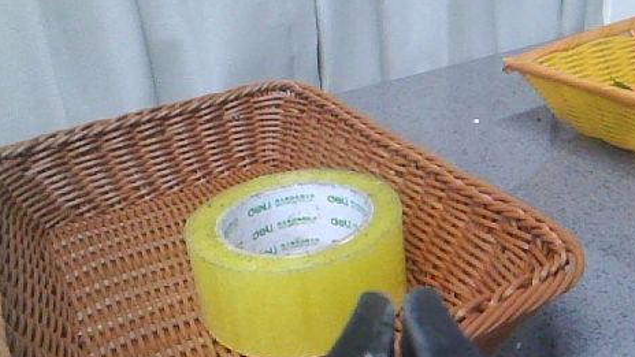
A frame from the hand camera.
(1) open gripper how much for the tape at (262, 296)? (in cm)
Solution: ~10.0 centimetres.
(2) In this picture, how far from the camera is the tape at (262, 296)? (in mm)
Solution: ~299 millimetres.
